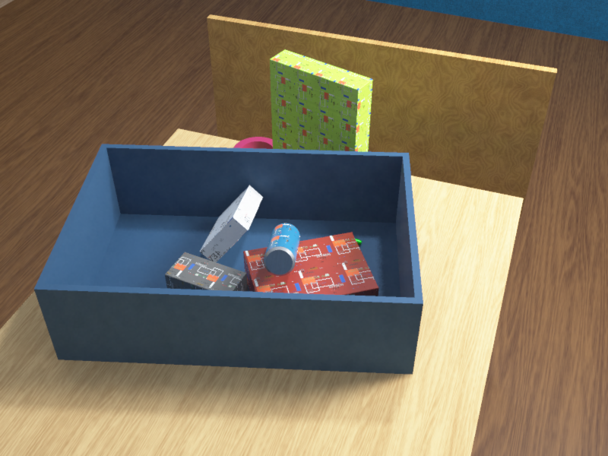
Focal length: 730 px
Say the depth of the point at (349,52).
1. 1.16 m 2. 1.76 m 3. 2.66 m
2
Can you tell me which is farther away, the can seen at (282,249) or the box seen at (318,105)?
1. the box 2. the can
1
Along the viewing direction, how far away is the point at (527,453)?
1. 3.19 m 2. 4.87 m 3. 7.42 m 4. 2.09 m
4
